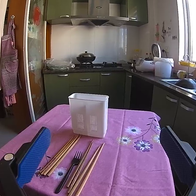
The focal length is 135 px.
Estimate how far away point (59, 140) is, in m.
0.473
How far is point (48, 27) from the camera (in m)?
2.065
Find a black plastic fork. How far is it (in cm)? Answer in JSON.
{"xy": [70, 170], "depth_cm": 33.1}
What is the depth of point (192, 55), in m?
1.429
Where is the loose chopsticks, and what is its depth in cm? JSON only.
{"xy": [86, 168], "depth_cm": 34.5}
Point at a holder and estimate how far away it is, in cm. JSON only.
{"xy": [89, 114], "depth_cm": 47.9}
